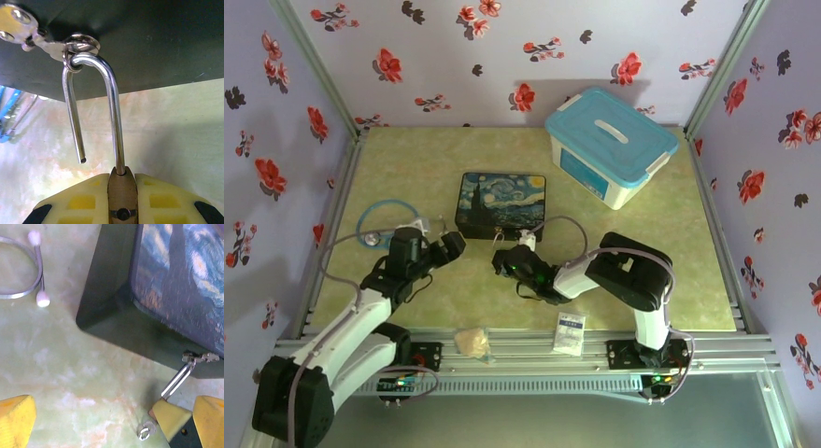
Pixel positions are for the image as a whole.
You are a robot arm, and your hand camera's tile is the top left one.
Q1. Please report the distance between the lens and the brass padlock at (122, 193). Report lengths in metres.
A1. Approximately 0.073 m.

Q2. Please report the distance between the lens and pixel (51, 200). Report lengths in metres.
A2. Approximately 0.068 m.

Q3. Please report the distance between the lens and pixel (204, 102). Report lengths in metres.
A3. Approximately 0.086 m.

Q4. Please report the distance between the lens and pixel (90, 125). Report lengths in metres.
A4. Approximately 0.150 m.

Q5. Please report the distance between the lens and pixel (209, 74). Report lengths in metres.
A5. Approximately 0.081 m.

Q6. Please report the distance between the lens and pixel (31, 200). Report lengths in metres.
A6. Approximately 0.204 m.

